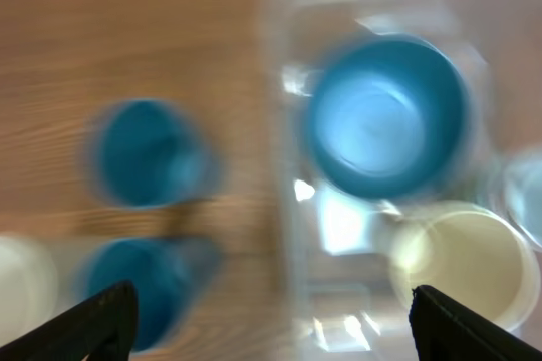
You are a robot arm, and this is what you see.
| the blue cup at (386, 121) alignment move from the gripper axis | 0.128 metres right and 0.033 metres down |
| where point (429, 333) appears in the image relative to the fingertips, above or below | below |
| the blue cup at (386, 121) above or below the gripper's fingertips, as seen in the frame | above |
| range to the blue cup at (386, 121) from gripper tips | 0.331 metres |
